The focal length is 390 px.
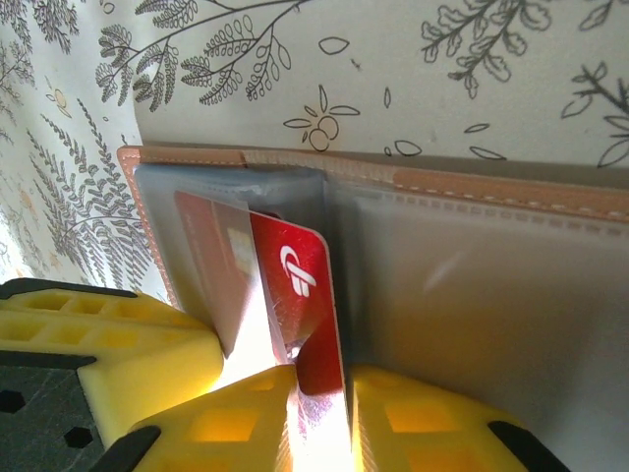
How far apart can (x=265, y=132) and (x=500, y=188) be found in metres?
0.054

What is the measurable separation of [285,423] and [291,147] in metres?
0.057

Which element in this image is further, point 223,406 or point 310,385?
point 310,385

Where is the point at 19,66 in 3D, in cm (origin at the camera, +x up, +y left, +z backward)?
(7.3, 12.8, -16.3)

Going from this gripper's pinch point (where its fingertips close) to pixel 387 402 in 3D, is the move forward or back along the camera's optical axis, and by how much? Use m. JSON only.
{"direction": "back", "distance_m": 0.022}

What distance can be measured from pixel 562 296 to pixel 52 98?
188 millimetres

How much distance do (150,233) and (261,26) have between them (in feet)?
0.283

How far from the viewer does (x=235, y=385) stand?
0.078 meters

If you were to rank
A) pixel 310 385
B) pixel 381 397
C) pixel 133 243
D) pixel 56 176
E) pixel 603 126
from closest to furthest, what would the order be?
pixel 603 126 < pixel 381 397 < pixel 310 385 < pixel 133 243 < pixel 56 176

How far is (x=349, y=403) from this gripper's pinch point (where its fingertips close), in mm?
9

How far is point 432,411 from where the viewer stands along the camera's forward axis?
70 mm

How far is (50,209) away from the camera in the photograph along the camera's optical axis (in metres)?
0.220

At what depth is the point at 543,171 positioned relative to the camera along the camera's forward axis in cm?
5.9

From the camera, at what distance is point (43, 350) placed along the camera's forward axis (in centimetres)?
9.3

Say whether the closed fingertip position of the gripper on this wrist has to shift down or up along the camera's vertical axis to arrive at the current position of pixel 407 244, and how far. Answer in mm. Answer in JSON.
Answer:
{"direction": "up", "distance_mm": 34}

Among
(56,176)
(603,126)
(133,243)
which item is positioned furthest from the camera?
(56,176)

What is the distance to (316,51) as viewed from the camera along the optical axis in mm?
74

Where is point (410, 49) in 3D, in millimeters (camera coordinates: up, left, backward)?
(31, -15, -63)

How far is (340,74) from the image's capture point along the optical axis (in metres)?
0.073

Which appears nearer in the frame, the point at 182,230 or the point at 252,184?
the point at 252,184

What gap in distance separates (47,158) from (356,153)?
181 mm

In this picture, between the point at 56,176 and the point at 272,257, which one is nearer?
the point at 272,257

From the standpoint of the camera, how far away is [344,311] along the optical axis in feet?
0.321

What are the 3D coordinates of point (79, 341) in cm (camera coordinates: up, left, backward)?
(-2.9, 6.5, -10.3)

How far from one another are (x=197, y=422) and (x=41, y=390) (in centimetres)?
4.7

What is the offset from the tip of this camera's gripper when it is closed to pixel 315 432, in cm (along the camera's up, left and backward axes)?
(-2.0, 0.2, -1.6)

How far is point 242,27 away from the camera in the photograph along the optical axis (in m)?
0.082
